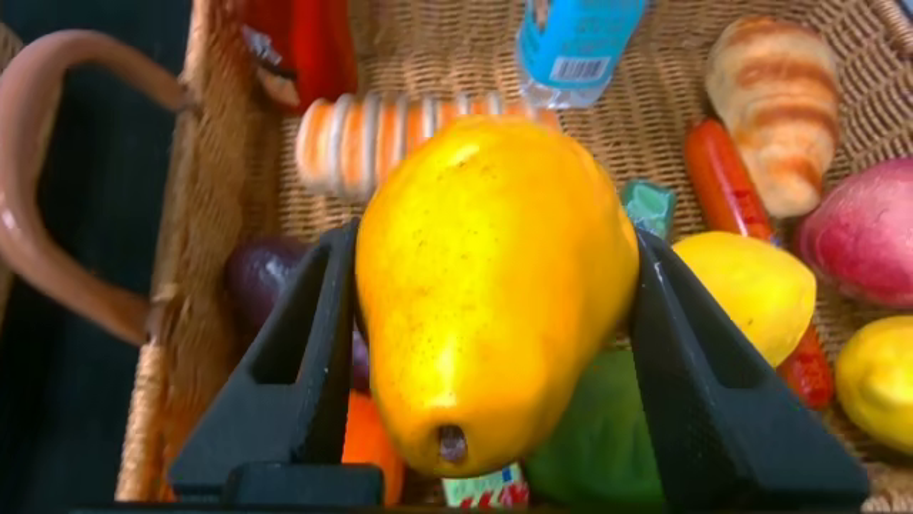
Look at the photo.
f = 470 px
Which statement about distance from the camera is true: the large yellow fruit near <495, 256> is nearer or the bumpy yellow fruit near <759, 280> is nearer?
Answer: the large yellow fruit is nearer
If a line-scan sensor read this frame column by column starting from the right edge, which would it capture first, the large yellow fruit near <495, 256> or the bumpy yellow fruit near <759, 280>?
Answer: the bumpy yellow fruit
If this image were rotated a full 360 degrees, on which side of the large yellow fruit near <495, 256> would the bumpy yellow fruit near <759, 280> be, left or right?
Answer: right
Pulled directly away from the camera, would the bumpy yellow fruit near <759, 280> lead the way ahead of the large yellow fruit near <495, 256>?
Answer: yes
